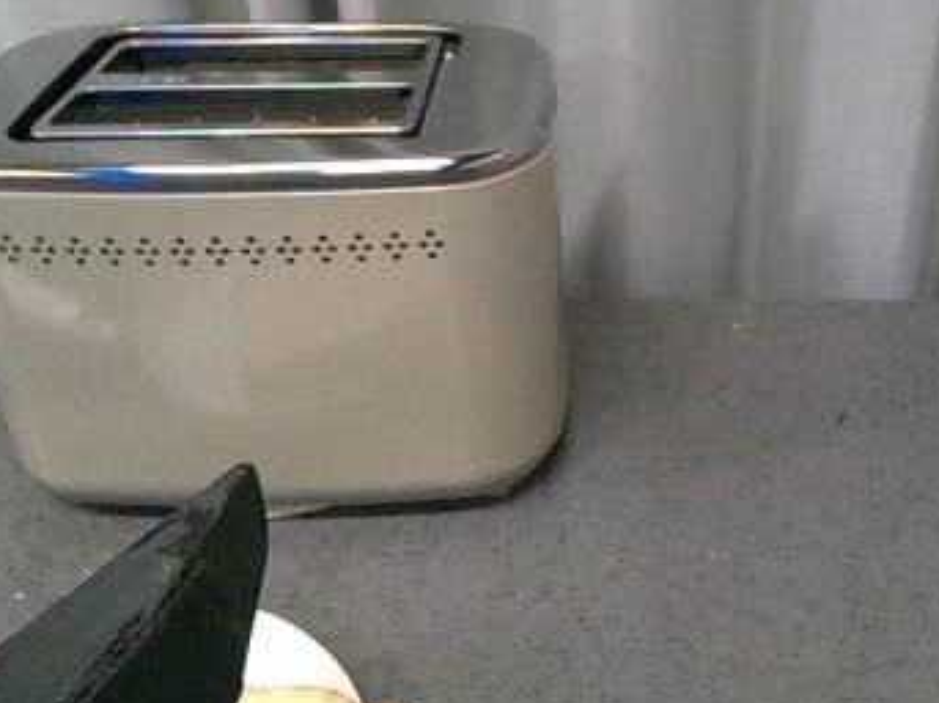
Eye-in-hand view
Query: Is the toaster closer to the left or right edge of the photo?
Result: Left
Query: Swinging the camera right or left would put the toaster closer to the centre of view. Which is it?
Result: Left
